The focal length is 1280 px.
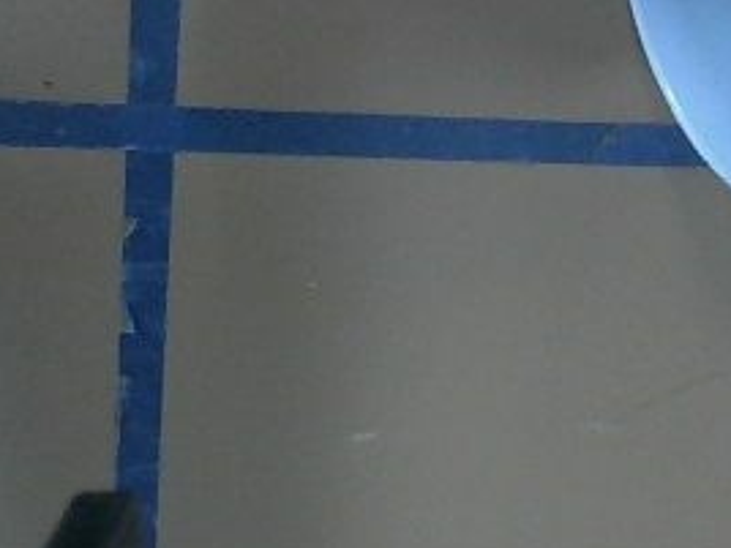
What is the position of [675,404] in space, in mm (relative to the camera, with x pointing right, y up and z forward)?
(72, -30, 295)

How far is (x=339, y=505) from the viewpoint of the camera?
0.933ft

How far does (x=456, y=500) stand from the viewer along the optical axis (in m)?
0.29

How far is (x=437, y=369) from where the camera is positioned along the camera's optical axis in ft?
0.91

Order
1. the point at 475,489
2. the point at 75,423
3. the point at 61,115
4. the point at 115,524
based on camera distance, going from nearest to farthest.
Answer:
the point at 115,524
the point at 61,115
the point at 75,423
the point at 475,489

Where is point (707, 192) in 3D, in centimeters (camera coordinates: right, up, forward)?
(7.5, 1.8, 27.6)

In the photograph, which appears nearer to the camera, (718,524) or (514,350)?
(514,350)

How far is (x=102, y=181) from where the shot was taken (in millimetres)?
247

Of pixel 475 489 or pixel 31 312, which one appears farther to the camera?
pixel 475 489

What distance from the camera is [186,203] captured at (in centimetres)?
25.2

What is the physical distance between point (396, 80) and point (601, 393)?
89mm

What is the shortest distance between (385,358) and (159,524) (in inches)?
2.35

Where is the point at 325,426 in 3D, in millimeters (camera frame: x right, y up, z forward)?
(-8, -33, 277)

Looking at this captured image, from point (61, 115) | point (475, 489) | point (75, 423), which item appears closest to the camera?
point (61, 115)

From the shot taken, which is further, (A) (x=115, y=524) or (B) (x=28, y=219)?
(B) (x=28, y=219)

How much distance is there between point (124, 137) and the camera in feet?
0.81

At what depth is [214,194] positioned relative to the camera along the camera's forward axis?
0.828 ft

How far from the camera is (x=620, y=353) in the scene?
0.29m

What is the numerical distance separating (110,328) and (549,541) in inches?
4.54

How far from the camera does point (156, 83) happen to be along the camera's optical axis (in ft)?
0.81

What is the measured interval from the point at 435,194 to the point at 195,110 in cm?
5.2

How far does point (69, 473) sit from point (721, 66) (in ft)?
0.53

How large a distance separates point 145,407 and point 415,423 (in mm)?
58
